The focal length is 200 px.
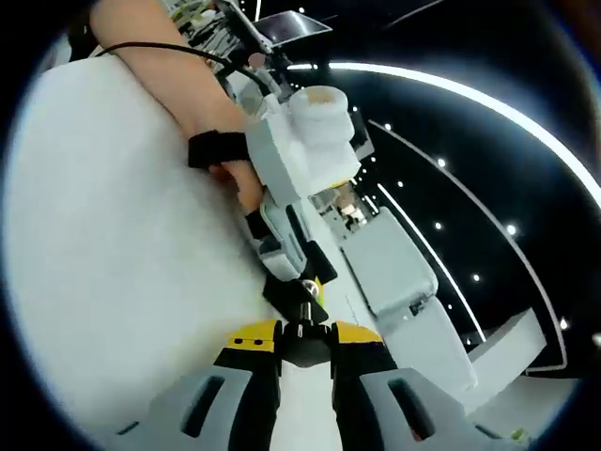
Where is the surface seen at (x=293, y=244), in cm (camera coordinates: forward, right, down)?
(16.0, -1.3, 1.5)

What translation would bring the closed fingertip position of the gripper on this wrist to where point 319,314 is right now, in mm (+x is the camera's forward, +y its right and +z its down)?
(22, -3, 16)

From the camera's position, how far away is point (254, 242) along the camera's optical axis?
0.189 meters

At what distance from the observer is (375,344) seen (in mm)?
76

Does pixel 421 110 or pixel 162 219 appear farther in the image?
pixel 421 110

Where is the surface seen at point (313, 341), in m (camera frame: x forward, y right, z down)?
(0.097, 0.002, 0.064)

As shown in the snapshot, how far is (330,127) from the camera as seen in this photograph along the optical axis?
10.9 centimetres

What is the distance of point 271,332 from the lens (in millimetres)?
88

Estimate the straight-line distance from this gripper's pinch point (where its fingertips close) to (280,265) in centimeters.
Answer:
4.9

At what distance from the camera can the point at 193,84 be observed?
4.71 inches

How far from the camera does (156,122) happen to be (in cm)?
11.4

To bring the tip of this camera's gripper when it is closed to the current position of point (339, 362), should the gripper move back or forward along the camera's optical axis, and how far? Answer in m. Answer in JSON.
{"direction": "back", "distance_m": 0.062}

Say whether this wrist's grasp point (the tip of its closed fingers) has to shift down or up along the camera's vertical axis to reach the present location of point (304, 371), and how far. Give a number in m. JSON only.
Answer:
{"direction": "down", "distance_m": 0.067}

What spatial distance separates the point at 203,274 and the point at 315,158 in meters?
0.102

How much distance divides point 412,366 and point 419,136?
3.786 meters

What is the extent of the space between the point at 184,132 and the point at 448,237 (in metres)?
4.899

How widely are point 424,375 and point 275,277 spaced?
67.3cm

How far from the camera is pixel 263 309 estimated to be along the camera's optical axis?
0.141 meters

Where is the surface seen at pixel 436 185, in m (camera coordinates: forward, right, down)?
(3.482, 2.640, -0.843)

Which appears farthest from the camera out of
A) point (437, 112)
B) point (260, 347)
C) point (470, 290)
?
point (470, 290)

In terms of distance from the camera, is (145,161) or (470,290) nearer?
(145,161)

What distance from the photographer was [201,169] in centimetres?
16.0

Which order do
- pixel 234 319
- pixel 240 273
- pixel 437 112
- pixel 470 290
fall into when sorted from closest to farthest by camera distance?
pixel 234 319, pixel 240 273, pixel 437 112, pixel 470 290

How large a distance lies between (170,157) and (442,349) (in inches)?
31.05

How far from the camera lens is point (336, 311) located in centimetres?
31.4

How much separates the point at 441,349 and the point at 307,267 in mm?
638

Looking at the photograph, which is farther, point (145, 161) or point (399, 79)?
point (399, 79)
